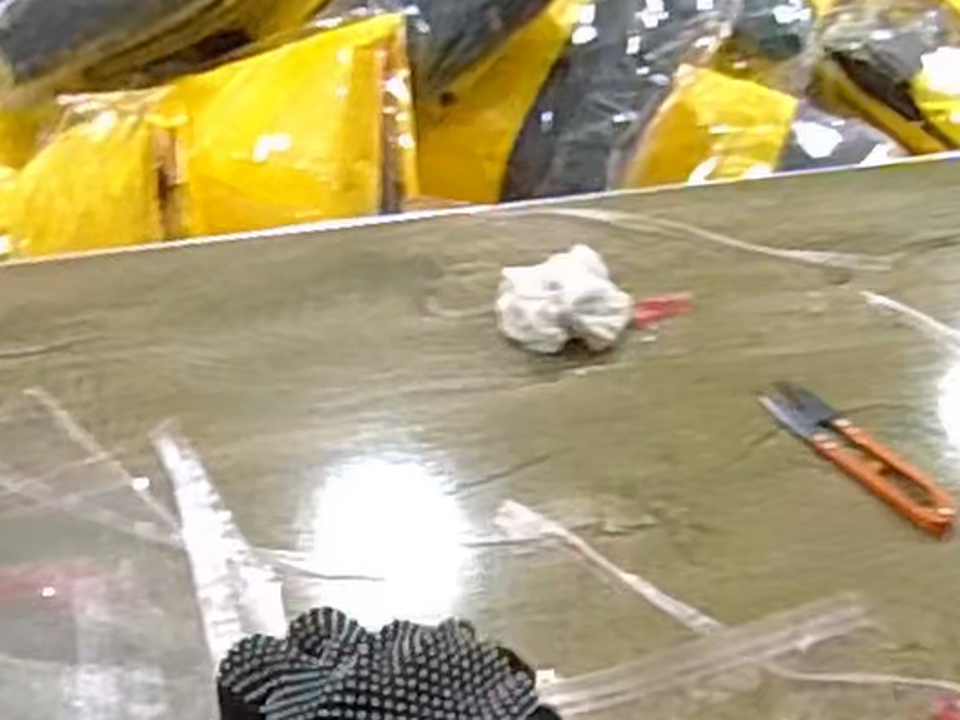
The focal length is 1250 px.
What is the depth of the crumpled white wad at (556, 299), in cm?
68.3
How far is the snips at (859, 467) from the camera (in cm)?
62.7
